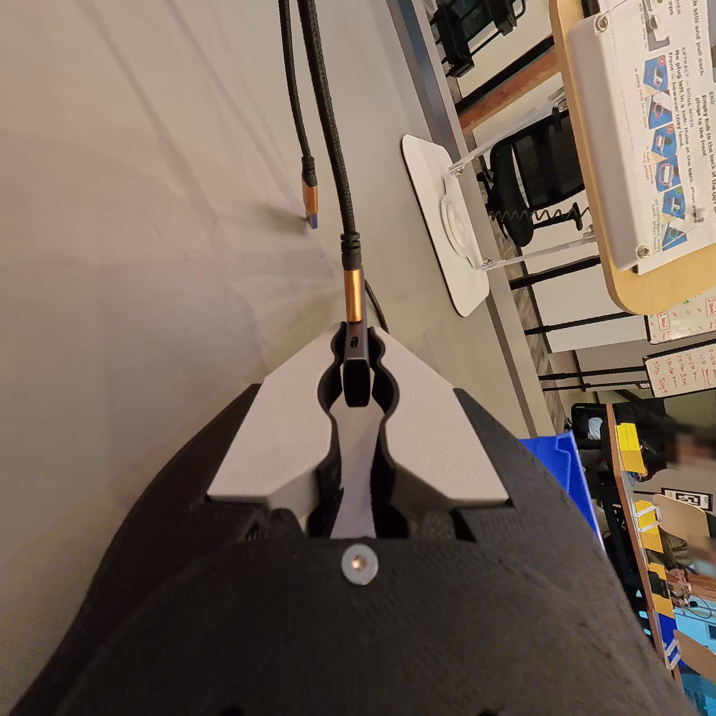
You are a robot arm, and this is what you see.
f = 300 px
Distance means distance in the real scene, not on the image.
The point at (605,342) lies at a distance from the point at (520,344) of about 4588 mm.
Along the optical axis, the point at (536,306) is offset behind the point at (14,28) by 4234 mm.
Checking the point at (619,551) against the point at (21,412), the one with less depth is the point at (21,412).
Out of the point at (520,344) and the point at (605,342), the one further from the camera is the point at (605,342).
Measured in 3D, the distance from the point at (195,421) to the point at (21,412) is 53 mm.
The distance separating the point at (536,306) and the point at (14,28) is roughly 5067 mm.
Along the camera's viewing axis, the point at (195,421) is 133 mm out.
